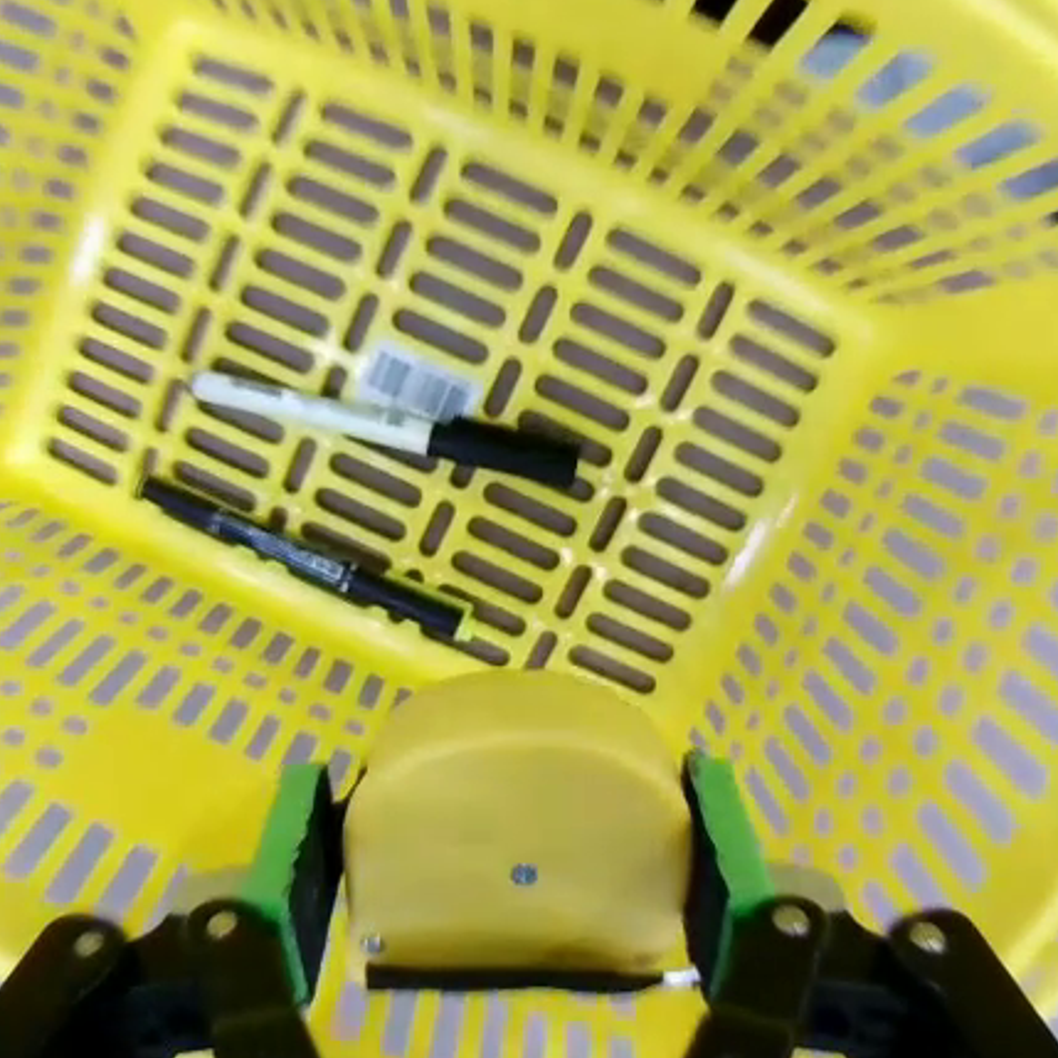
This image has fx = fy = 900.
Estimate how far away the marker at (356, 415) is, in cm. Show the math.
Real span ≈ 13.5 cm
Endpoints: (192, 377), (576, 467)
Span in pixels = √((576 - 192)² + (467 - 377)²) = 394 px
Distance from the camera = focal length × real span / span in pixels = 900 × 13.5 / 394 = 30.8 cm
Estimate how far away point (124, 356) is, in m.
0.308
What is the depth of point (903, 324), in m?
0.264
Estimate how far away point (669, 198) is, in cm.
27.4
